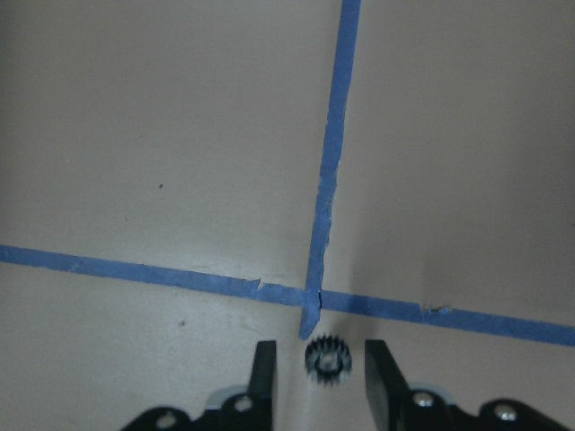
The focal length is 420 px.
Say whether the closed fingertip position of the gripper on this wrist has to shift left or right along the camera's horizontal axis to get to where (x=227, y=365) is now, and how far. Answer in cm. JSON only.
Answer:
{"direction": "left", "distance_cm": 4.5}

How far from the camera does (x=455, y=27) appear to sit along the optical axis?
21.4 centimetres

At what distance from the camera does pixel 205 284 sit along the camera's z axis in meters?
0.231

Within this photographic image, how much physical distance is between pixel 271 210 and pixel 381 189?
0.059 m

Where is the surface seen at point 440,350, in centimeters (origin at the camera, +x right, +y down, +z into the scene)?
(7.7, 6.9, 21.2)

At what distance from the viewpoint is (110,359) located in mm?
239

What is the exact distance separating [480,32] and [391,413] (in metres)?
0.189

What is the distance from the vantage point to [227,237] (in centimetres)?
23.0

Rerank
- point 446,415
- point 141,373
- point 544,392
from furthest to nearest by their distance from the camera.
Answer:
1. point 141,373
2. point 544,392
3. point 446,415

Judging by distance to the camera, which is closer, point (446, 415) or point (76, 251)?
point (446, 415)

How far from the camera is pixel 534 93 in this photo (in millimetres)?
208

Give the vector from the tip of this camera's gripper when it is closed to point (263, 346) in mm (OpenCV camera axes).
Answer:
(-21, -11, -9)

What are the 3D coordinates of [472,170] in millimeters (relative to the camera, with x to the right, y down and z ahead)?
(93, -23, 212)

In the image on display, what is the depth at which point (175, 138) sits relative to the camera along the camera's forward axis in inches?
9.30

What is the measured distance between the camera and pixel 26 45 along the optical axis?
0.828 feet

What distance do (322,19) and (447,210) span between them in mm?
122

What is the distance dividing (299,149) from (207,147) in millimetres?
52

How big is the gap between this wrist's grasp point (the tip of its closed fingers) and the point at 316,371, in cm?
5.6

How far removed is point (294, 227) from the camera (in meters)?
0.225

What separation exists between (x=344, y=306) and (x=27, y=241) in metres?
0.191

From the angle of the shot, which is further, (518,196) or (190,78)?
(190,78)

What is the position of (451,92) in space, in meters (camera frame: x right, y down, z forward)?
(0.083, -0.063, 0.214)

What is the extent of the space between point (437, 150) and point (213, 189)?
121 millimetres

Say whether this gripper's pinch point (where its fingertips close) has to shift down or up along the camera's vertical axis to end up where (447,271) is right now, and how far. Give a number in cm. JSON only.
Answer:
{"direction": "up", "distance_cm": 2.9}

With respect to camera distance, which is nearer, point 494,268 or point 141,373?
point 494,268

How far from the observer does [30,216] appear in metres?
0.249

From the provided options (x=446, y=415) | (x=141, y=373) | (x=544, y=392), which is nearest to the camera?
(x=446, y=415)
